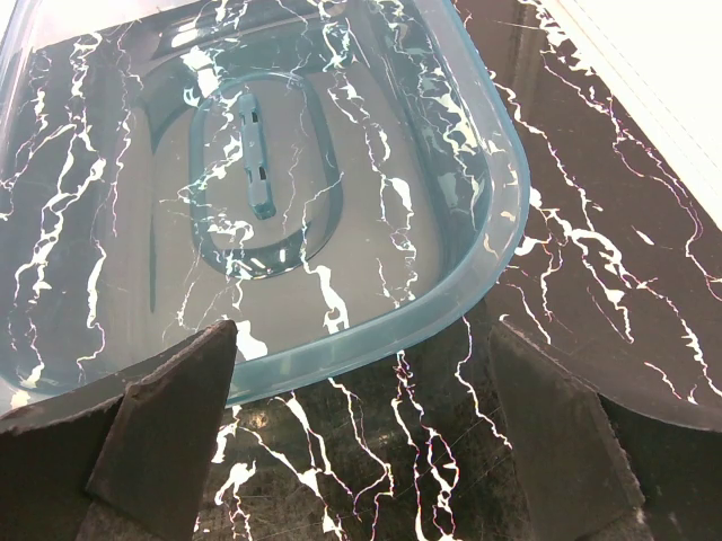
Query: Guess how far pixel (618, 55) is from the lens.
Result: 29.3 cm
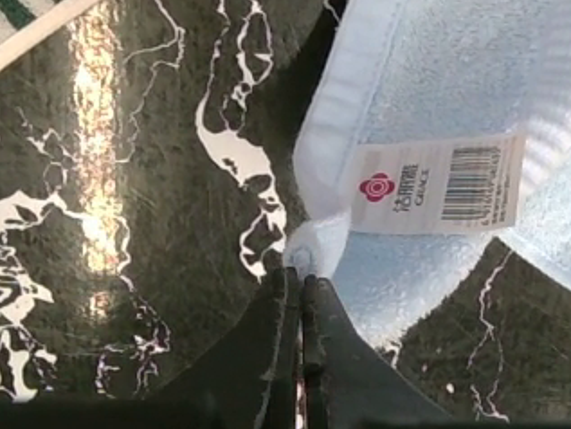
Query: Guess how far pixel (58, 229) is from the lens.
Result: 24.6 cm
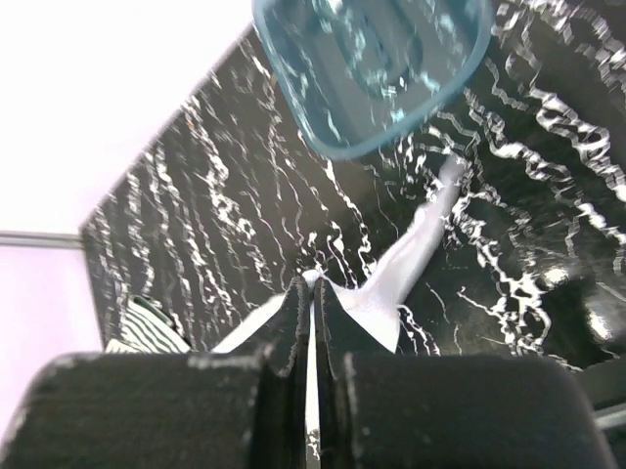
Query: Guess how far pixel (489, 208) is from the lens.
Result: 43.6 cm
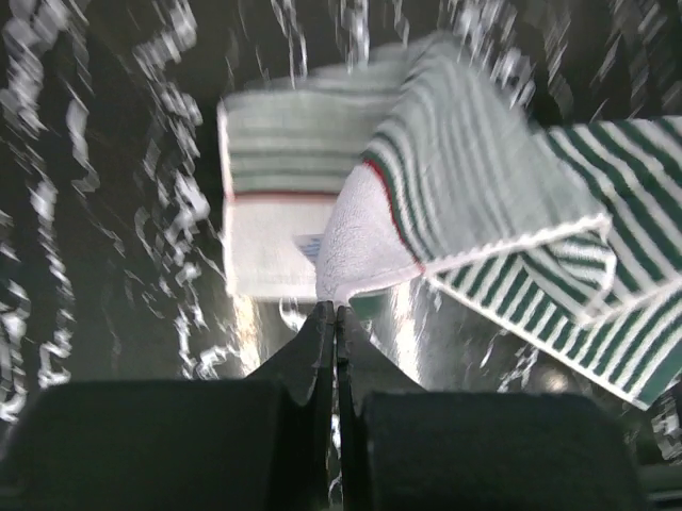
Query: Guess how far pixel (296, 192) is from the lens.
Result: 36.1 cm
